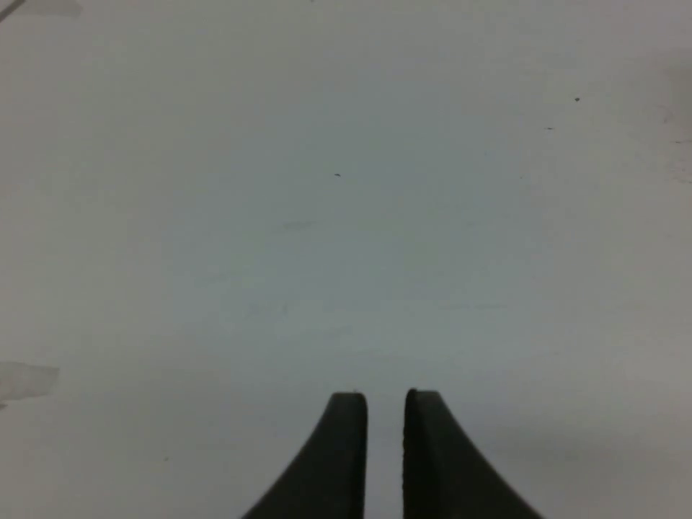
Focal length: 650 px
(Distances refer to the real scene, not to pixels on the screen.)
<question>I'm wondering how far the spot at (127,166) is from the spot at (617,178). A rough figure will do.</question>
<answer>~27 centimetres</answer>
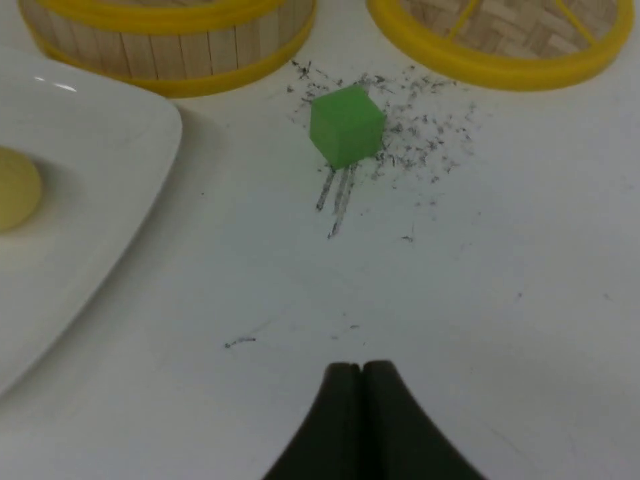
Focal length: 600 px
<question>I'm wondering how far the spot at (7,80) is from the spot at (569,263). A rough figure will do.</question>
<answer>~38 centimetres</answer>
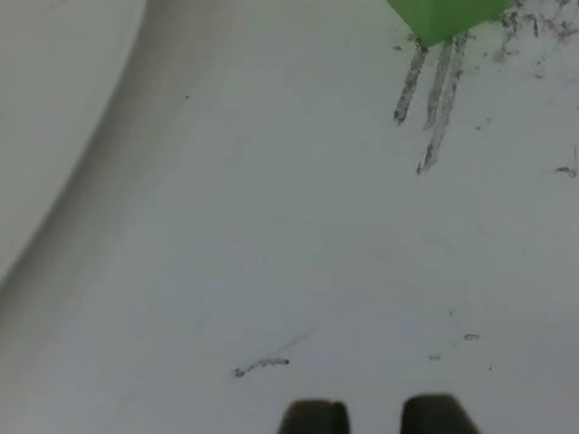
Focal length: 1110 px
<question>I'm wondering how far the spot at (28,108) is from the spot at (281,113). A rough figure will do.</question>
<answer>~8 centimetres</answer>
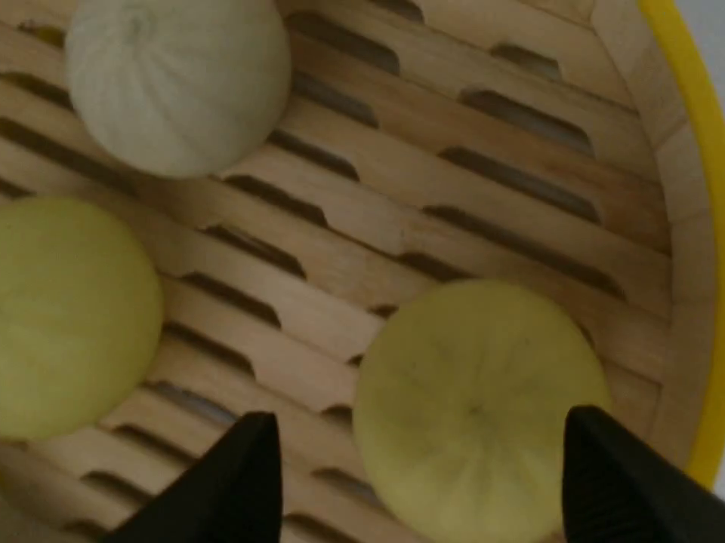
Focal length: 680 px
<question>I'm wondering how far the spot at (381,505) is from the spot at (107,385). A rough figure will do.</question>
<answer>~7 centimetres</answer>
